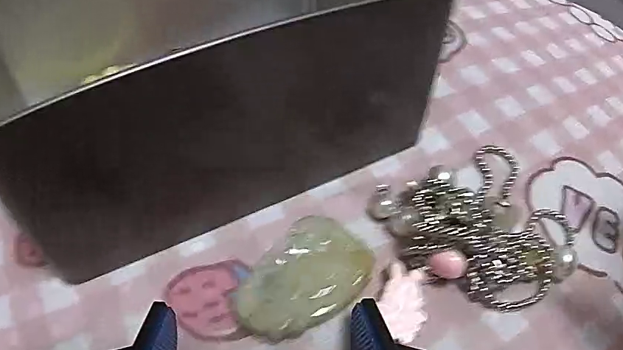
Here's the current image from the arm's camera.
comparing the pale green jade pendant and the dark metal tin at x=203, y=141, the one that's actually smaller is the pale green jade pendant.
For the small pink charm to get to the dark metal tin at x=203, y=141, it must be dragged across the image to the left.
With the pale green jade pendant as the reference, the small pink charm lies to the right in the picture.
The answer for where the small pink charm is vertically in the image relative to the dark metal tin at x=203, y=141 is down.
